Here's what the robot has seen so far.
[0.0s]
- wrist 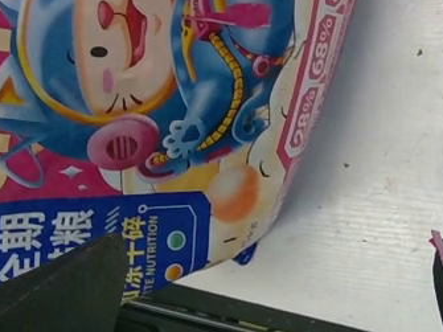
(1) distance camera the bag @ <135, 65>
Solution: 9.9 inches
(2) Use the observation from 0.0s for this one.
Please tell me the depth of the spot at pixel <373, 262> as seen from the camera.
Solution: 16.0 inches
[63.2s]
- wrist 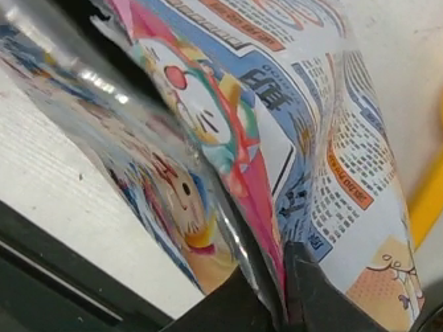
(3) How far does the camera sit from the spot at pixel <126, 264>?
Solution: 16.3 inches
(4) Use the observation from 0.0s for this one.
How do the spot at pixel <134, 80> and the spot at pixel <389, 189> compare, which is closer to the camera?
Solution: The spot at pixel <134, 80>
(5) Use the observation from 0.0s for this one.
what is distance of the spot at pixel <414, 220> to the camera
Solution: 15.0 inches
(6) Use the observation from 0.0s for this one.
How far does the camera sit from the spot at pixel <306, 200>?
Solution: 17.1 inches
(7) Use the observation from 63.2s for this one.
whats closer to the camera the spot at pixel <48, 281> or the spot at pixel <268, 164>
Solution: The spot at pixel <268, 164>
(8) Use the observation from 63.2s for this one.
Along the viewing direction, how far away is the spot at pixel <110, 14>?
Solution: 4.6 inches
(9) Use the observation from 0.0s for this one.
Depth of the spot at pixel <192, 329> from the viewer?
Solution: 20.6 inches
